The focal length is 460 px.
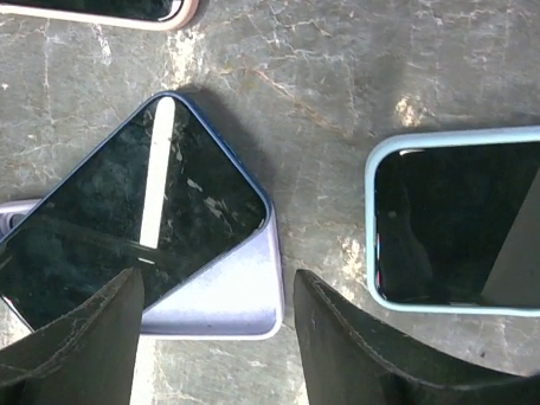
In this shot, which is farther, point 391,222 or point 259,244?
point 259,244

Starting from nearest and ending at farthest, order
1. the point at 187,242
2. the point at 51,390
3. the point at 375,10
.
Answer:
the point at 51,390, the point at 375,10, the point at 187,242

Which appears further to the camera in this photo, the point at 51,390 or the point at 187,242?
the point at 187,242

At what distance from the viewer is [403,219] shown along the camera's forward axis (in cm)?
19.1

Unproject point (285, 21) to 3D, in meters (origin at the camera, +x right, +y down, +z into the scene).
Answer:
(0.006, -0.070, 0.183)

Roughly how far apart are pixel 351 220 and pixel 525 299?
7.5 cm

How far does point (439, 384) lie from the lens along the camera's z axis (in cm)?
6.4

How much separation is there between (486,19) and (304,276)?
0.115 metres

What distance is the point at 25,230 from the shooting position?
212 mm

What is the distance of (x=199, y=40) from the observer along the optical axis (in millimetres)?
190

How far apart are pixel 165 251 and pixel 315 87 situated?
95 millimetres

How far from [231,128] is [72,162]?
82mm

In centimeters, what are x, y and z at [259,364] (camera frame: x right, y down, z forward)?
(-0.5, 8.4, 24.0)

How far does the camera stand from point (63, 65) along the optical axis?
7.96 inches

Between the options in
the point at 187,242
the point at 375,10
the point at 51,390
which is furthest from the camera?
the point at 187,242

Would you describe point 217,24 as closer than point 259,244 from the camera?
Yes

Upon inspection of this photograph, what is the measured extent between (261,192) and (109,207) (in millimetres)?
70

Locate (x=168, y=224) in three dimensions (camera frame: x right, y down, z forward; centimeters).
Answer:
(-4.4, 1.0, 19.9)

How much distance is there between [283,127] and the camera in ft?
0.646

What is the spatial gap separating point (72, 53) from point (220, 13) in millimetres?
70

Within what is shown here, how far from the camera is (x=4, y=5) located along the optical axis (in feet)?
0.607

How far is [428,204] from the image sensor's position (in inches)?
7.36

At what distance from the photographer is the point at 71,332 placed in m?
0.089
